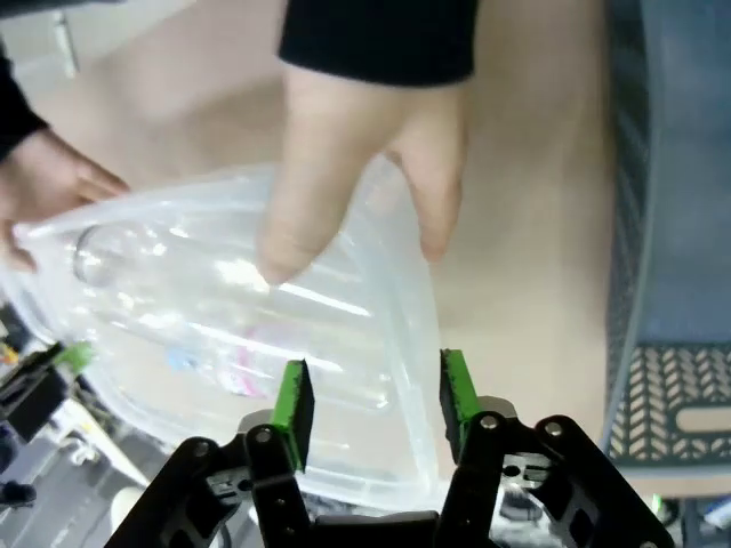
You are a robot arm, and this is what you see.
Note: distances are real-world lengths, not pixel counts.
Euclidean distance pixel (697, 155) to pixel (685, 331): 0.146 metres.
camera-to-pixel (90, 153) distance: 0.408 metres.
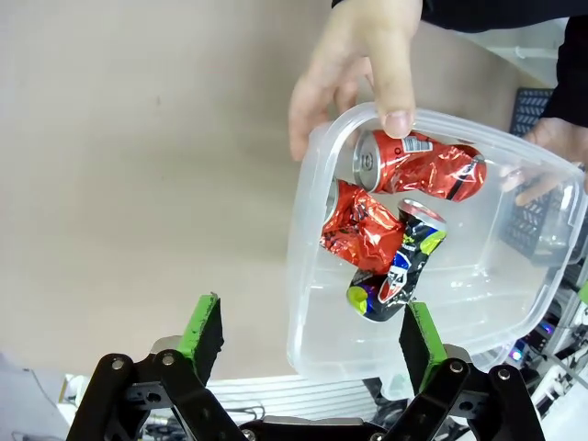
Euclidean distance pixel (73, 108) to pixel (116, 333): 0.316 metres.
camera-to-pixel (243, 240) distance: 0.458 metres.
